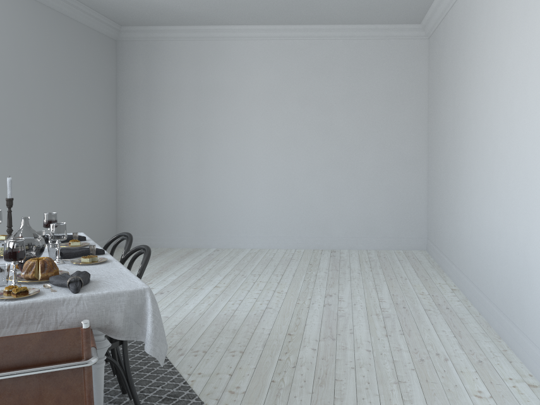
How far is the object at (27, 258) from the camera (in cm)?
274.6
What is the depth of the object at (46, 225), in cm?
349.8
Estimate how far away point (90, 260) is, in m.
3.00
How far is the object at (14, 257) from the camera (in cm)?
240.9
